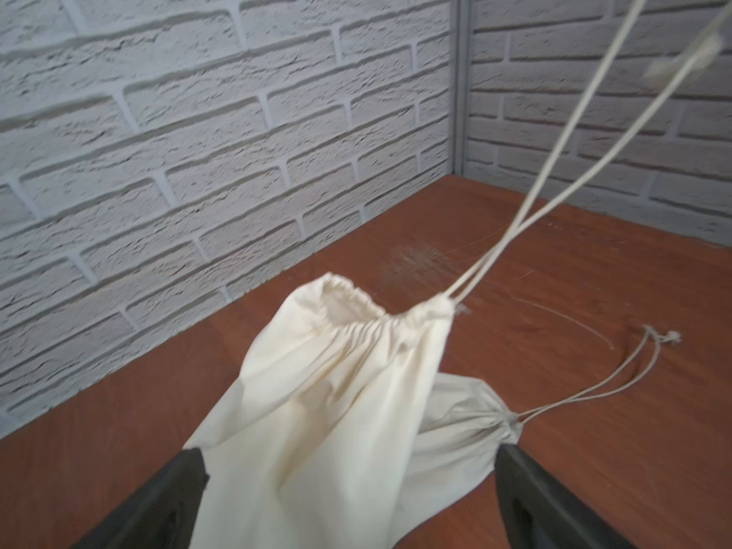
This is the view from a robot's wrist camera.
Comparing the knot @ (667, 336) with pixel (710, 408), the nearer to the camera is pixel (710, 408).
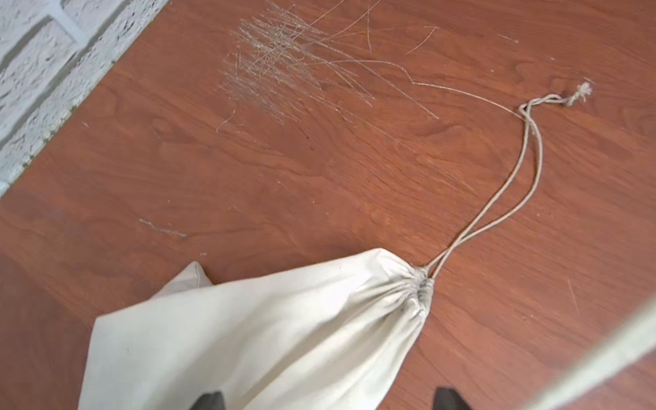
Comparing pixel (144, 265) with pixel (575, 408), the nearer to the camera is pixel (575, 408).
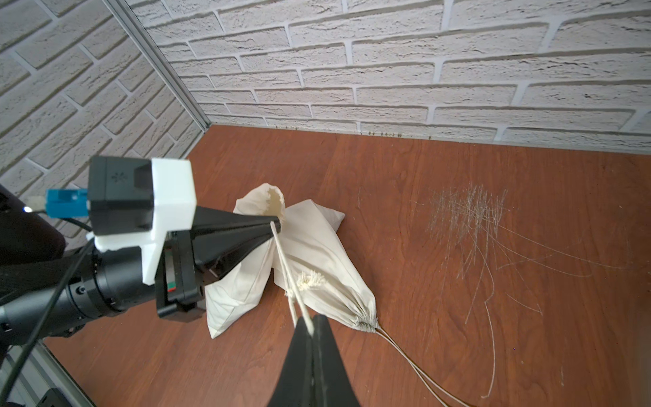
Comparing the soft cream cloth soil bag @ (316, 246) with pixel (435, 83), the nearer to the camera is the soft cream cloth soil bag @ (316, 246).
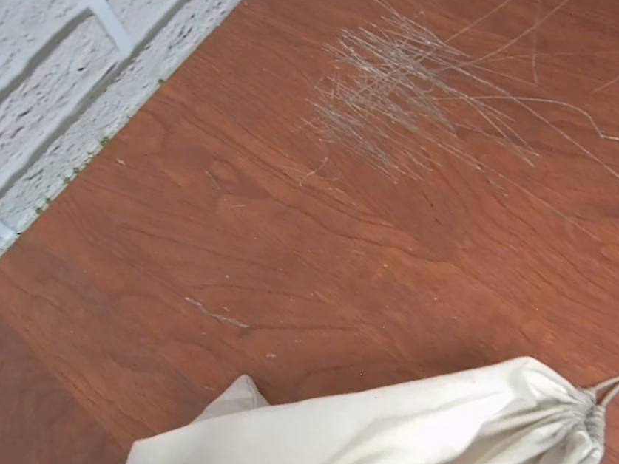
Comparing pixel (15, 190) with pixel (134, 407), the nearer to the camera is pixel (134, 407).
